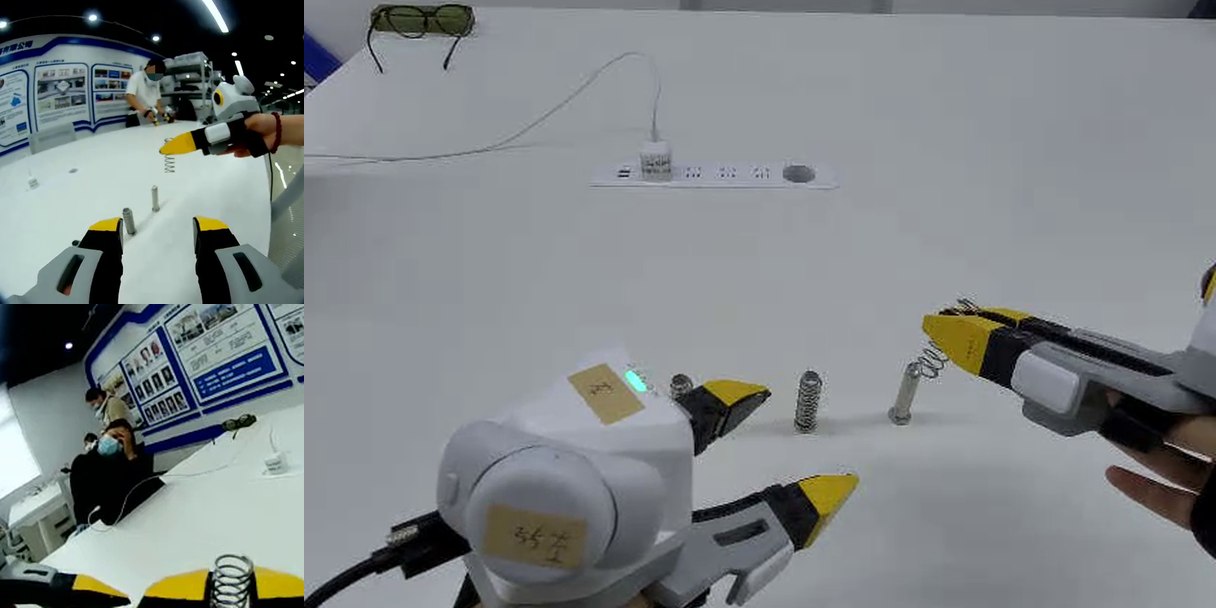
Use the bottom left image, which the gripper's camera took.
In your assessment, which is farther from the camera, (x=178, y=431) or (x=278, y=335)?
(x=178, y=431)

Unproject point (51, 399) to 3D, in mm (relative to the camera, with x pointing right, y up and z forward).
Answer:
(-1885, 971, 4654)

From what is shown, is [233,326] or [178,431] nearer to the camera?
[233,326]

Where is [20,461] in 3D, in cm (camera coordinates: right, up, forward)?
(-229.0, -11.2, 426.9)

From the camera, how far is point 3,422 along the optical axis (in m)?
4.215

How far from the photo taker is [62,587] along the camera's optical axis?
20.8cm

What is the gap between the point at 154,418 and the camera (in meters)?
3.895

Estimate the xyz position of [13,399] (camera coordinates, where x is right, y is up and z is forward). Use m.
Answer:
(-2.522, 0.920, 4.316)

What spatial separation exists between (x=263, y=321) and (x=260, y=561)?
2277 millimetres

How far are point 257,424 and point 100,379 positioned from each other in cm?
404.5

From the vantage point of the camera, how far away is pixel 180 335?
9.218 feet

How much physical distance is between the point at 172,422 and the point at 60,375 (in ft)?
8.358

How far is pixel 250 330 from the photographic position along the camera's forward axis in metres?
2.137

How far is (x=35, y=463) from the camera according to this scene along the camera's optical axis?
441.0 centimetres

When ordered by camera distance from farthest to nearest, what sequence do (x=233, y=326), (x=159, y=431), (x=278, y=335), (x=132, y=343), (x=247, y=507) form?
(x=159, y=431) → (x=132, y=343) → (x=233, y=326) → (x=278, y=335) → (x=247, y=507)

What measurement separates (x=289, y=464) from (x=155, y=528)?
31.5 cm

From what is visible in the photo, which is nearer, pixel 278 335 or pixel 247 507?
pixel 247 507

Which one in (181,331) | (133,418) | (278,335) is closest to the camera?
(278,335)

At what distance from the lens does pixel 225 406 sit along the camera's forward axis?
2.815 metres

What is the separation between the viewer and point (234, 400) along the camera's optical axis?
267.5 cm

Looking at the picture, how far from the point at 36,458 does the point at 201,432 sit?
286.9 centimetres

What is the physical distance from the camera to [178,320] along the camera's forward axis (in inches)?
107.32

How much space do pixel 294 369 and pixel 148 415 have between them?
92.76 inches
